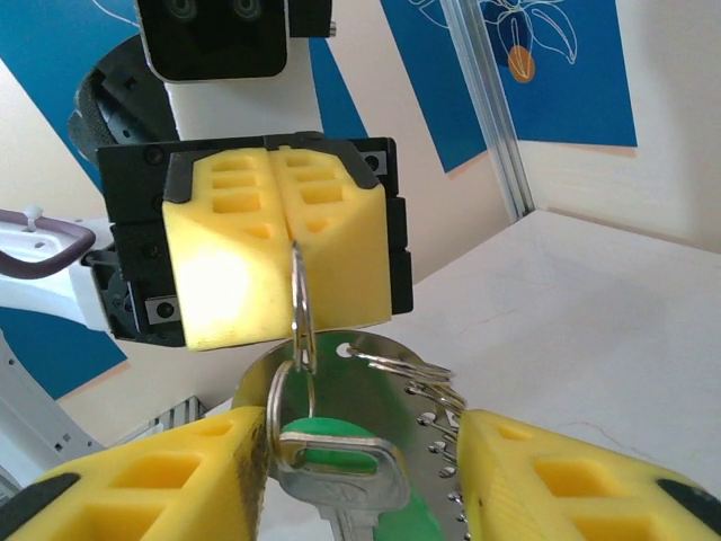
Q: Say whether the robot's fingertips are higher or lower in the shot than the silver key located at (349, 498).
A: higher
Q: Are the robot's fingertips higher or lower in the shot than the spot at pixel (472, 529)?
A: higher
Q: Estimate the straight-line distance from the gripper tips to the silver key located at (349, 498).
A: 18 mm
